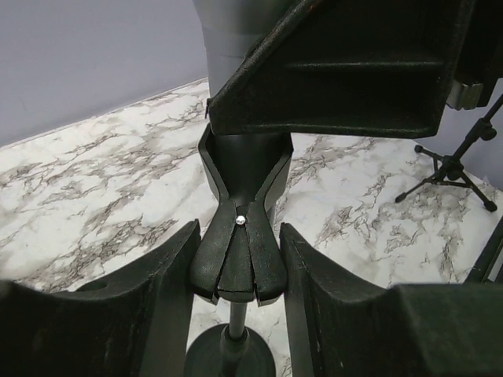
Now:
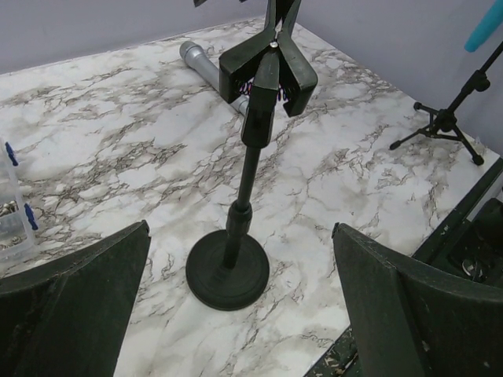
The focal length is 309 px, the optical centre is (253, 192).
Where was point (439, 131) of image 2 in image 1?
[446, 178]
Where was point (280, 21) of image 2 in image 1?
moved
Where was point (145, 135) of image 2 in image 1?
[132, 212]
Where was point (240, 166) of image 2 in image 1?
hidden
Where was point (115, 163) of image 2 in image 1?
[99, 250]
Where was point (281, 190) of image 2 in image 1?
hidden
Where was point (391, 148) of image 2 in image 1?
[396, 201]
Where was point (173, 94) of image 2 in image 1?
[161, 160]
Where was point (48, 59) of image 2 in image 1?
[29, 132]
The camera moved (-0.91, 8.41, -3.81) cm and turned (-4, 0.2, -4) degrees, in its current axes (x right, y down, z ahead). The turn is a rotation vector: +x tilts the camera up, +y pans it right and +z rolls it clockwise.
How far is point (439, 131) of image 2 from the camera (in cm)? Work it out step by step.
Same point in image 1: (446, 178)
Lens distortion: small
Without the rotation = (446, 178) rotated by (4, -0.2, 4) degrees = (447, 170)
Disparity in y = 170 − 131 = 39 px
Pixels from centre = 170 − 192 = -22 px
Depth = (focal length × move down − pixels from centre × move ahead) / disparity = (309 × 8.41 − (-22) × (-3.81)) / 39 = (2598.69 − 83.82) / 39 = 2514.87 / 39 = 64.5 cm
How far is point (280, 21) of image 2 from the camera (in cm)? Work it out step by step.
Same point in image 1: it moved, so can't triangulate
Depth by eye ≈ 17.5 cm
